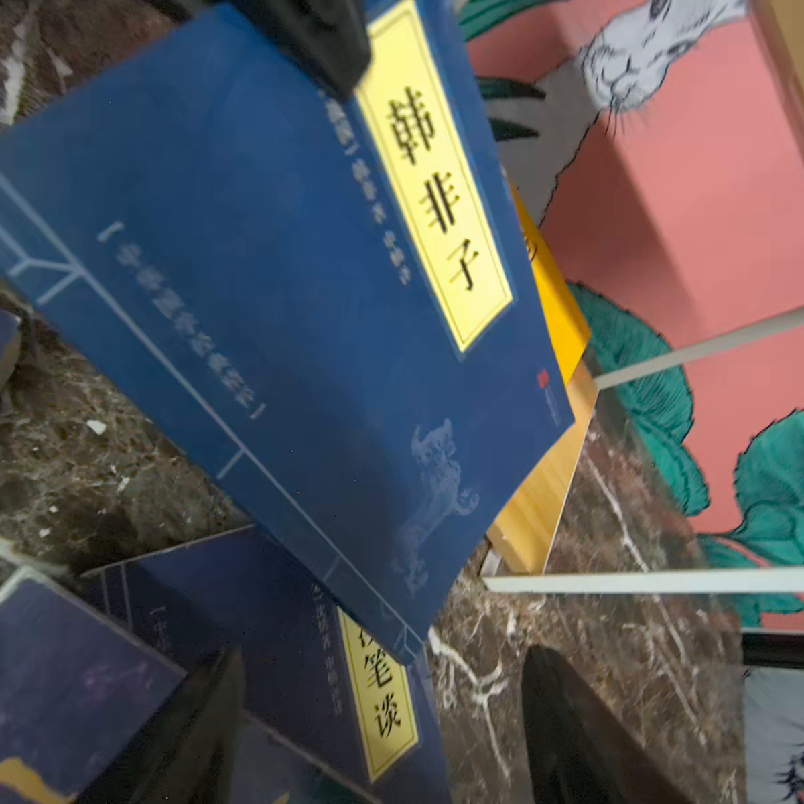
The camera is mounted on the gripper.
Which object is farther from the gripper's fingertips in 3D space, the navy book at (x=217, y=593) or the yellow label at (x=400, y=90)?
The yellow label

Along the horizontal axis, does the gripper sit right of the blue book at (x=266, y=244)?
Yes

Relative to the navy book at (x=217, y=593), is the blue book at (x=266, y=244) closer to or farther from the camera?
Closer

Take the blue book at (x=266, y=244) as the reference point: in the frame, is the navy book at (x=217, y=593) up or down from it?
Down

